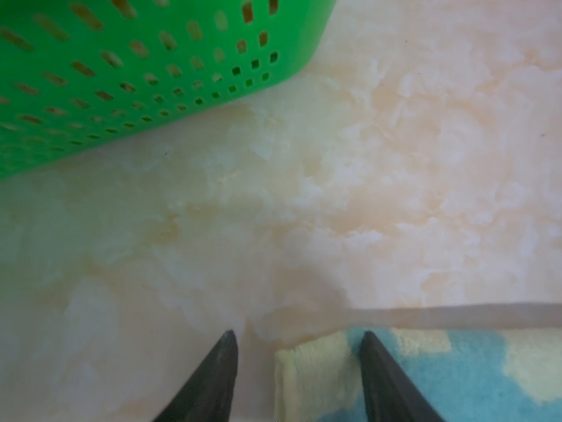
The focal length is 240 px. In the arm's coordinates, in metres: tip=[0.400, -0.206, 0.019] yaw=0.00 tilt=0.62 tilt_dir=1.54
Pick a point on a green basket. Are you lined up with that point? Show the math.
Green basket: at (86, 72)
Spot straight below the gripper: (295, 345)
Offset right in the image ≈ -0.055 m
Offset up in the image ≈ 0.078 m
Image right, in the arm's axes = (cos(yaw), sin(yaw)) = (cos(0.00), sin(0.00)) = (1.000, 0.000)
Image up, in the arm's axes = (-sin(yaw), cos(yaw)) = (0.000, 1.000)
Move = offset right * image right + offset up * image up = -0.055 * (1.000, 0.000) + 0.078 * (0.000, 1.000) = (-0.055, 0.078) m
Target = tip + move = (0.400, -0.206) + (-0.055, 0.078) = (0.345, -0.128) m
Distance to move = sqrt((-0.055)^2 + 0.078^2) = 0.095 m
Lined up (within 0.02 m)? 0.095 >= 0.02, so no
